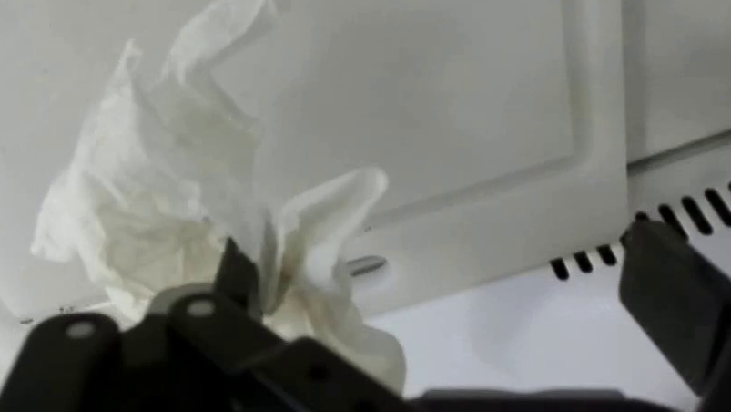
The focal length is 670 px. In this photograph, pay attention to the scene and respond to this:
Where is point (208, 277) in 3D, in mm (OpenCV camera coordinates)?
(-39, 18, 163)

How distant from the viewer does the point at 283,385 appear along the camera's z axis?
89mm

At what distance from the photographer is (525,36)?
0.244 metres

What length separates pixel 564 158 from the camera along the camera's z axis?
0.921 ft

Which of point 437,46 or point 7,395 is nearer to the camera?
point 7,395

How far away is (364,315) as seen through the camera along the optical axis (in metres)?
0.316

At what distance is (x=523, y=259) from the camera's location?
312 millimetres

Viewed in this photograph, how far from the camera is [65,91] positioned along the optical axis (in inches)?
8.89

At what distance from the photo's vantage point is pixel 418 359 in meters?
0.303

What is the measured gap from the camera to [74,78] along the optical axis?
224 millimetres

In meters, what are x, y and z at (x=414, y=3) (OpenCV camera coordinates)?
(0.017, -0.070, 0.229)

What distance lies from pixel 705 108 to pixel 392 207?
156mm

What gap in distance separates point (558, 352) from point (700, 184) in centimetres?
10.5

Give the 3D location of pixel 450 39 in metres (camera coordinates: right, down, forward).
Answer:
(0.030, -0.060, 0.239)

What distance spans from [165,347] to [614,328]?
22.8 cm

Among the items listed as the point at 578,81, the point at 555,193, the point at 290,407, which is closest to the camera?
the point at 290,407

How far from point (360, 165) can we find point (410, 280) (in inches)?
2.72

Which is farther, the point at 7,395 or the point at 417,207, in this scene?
the point at 417,207

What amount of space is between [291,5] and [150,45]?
0.050 metres

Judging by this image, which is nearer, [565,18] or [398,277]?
[565,18]

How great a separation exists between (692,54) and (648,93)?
23 millimetres

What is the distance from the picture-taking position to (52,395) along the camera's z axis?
0.298 ft

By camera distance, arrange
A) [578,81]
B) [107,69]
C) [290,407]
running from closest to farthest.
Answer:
[290,407] → [107,69] → [578,81]
